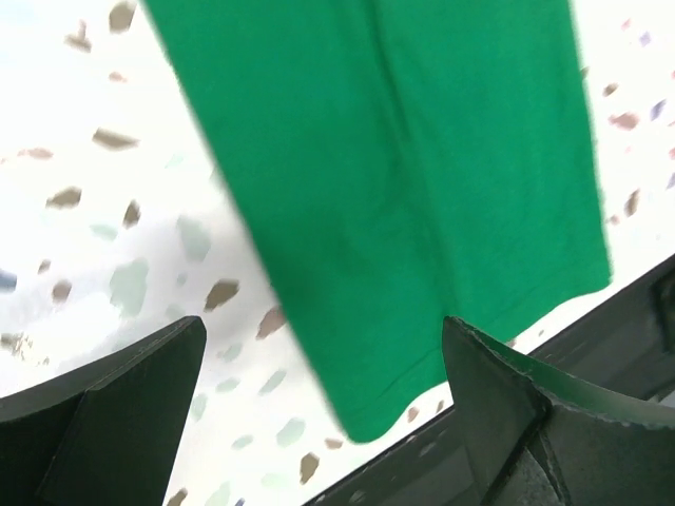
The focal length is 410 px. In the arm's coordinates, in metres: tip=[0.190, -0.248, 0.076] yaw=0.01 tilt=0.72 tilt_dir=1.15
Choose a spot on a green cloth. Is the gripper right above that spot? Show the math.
Green cloth: at (402, 147)
Going straight down, the gripper lands at: (282, 280)
Gap right in the picture ≈ 0.064 m
Gap up in the picture ≈ 0.066 m
Picture right, in the arm's axes = (cos(yaw), sin(yaw)) = (cos(0.01), sin(0.01)) = (1.000, 0.010)
Picture up, in the arm's axes = (-sin(yaw), cos(yaw)) = (-0.010, 1.000)
Move = gap right × picture right + gap up × picture up = 0.064 × (1.000, 0.010) + 0.066 × (-0.010, 1.000) = (0.063, 0.067) m
Target = tip + move = (0.190, -0.248) + (0.063, 0.067) = (0.253, -0.181) m
Distance to move = √(0.063² + 0.067²) = 0.092 m
Lined up (within 0.02 m)? 0.092 ≥ 0.02, so no
